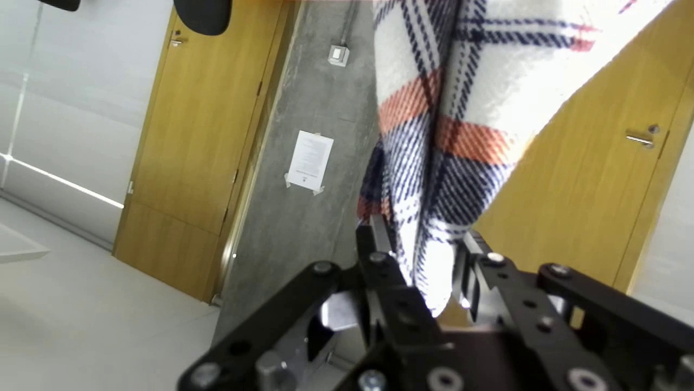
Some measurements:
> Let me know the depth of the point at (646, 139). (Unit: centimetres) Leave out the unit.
191.8
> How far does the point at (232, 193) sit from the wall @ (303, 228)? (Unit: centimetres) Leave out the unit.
94.2
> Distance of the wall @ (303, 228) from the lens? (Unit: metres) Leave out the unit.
2.042
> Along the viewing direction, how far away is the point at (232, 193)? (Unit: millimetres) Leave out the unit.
2745
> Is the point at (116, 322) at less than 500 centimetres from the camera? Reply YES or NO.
YES
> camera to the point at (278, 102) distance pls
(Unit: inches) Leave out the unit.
82.8
